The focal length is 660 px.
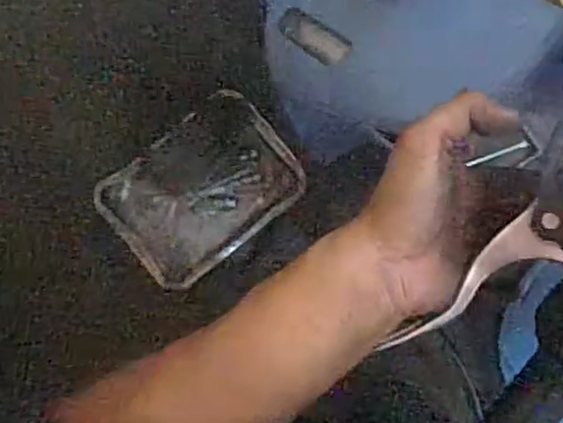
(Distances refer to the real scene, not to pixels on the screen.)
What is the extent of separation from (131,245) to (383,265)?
939mm

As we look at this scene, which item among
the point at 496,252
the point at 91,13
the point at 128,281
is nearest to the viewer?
the point at 496,252

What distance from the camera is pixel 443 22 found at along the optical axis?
1.591ft

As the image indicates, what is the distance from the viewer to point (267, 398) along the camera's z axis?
1.087ft

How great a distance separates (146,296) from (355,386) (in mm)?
898

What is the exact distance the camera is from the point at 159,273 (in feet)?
4.007

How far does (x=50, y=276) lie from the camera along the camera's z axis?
1.151 meters

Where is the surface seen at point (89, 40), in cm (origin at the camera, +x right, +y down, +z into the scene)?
(-38.3, -34.3, 135.5)

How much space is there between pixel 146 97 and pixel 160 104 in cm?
3.1

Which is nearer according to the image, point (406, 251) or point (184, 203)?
point (406, 251)

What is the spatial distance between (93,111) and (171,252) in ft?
1.138

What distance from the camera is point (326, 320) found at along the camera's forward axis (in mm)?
333

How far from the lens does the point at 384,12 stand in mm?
501

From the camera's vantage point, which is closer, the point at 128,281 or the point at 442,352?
the point at 442,352

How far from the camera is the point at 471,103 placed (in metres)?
0.322

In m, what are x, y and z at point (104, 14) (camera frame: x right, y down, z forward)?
(-0.354, -0.396, 1.351)

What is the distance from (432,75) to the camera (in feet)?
1.630

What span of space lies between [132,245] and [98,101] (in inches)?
13.06

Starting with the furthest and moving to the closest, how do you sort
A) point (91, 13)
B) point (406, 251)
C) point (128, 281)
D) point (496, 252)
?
point (91, 13) → point (128, 281) → point (496, 252) → point (406, 251)

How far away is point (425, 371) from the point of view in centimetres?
36.8

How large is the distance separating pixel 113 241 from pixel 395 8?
84.7cm

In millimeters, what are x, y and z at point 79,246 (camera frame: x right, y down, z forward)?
(-363, 62, 1228)

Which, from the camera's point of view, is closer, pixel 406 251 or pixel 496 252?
pixel 406 251
